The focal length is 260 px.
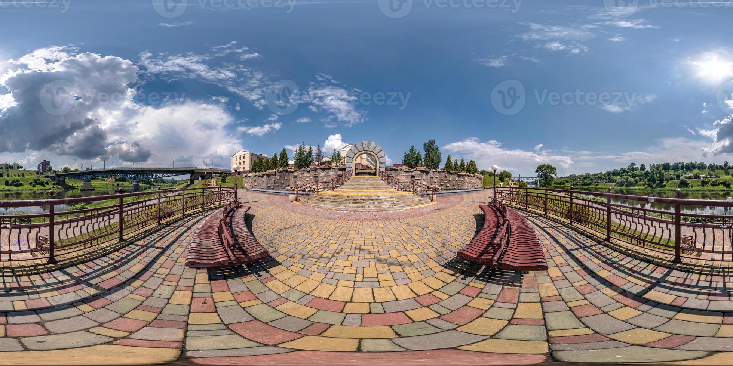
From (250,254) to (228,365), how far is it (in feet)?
7.20

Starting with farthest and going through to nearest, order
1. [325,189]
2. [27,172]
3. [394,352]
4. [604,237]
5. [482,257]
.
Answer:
[27,172] > [325,189] > [604,237] > [482,257] > [394,352]

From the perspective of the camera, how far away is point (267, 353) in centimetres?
233

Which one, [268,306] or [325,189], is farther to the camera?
[325,189]

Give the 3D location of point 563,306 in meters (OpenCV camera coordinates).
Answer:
(2.37, 1.49, 3.08)

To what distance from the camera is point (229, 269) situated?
3.93 m

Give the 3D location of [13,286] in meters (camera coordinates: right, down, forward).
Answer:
(-4.58, 1.34, 3.31)

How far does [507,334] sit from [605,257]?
2.96 metres

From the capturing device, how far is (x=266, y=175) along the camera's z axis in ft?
71.9

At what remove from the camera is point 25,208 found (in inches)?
1436

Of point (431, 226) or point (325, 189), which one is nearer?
point (431, 226)

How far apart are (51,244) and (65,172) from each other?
75168 millimetres

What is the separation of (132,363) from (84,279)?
2616 mm

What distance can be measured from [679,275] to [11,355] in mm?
7460

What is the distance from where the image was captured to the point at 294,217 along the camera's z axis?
25.4 feet

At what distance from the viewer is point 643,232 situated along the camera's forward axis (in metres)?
4.52

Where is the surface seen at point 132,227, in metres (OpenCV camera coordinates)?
(-5.10, 0.98, 5.57)

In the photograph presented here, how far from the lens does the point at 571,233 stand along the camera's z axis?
5.48 metres

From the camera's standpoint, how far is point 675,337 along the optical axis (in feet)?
8.10

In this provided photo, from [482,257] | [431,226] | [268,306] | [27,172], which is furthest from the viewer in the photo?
[27,172]

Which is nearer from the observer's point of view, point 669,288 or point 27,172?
point 669,288

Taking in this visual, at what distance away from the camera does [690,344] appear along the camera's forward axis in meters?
2.36

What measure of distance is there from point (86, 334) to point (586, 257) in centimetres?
672
